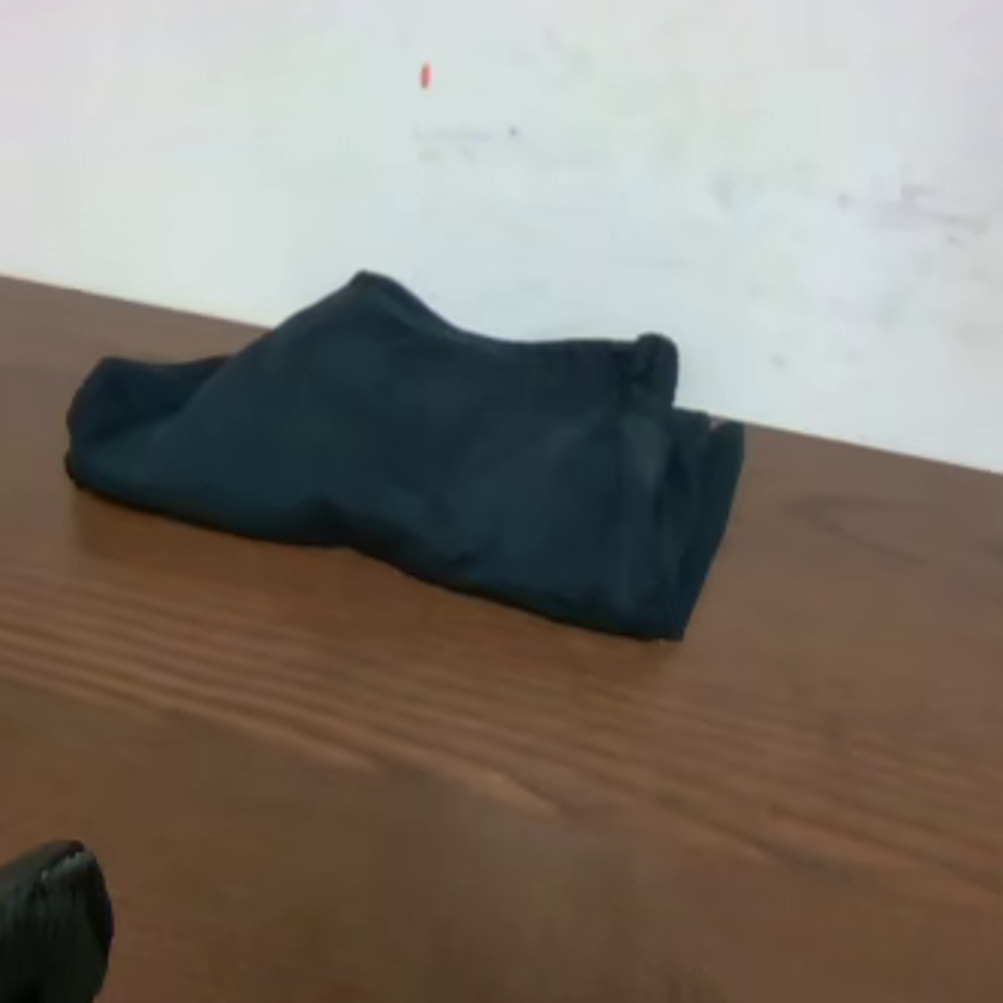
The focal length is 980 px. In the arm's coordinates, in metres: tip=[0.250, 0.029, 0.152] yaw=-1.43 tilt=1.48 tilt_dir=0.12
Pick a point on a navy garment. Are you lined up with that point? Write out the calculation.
Navy garment: pixel (498, 462)
Going straight down, the gripper lands: below the picture
Offset right in the picture ~ -0.011 m
Offset up in the picture ~ 0.334 m
Picture right, in the arm's axes = (cos(yaw), sin(yaw)) = (cos(-1.43), sin(-1.43)) = (0.140, -0.990)
Picture up, in the arm's axes = (-sin(yaw), cos(yaw)) = (0.990, 0.140)
Move = offset right * picture right + offset up * picture up = -0.011 * (0.140, -0.990) + 0.334 * (0.990, 0.140) = (0.329, 0.058) m
Target = tip + move = (0.250, 0.029) + (0.329, 0.058) = (0.579, 0.087) m
Distance to move = sqrt(0.329**2 + 0.058**2) = 0.334 m
Lined up (within 0.02 m)? 0.334 >= 0.02, so no
